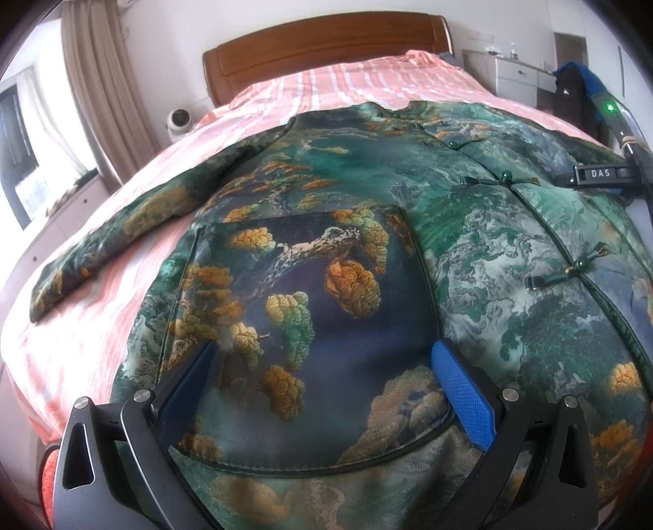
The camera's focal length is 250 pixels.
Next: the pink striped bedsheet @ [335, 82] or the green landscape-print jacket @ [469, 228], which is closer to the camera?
green landscape-print jacket

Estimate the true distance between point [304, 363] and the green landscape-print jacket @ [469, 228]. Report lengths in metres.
0.107

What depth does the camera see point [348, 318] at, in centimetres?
9.9

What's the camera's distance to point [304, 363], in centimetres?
9.0

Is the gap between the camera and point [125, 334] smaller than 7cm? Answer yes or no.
no

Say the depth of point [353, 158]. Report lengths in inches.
8.1

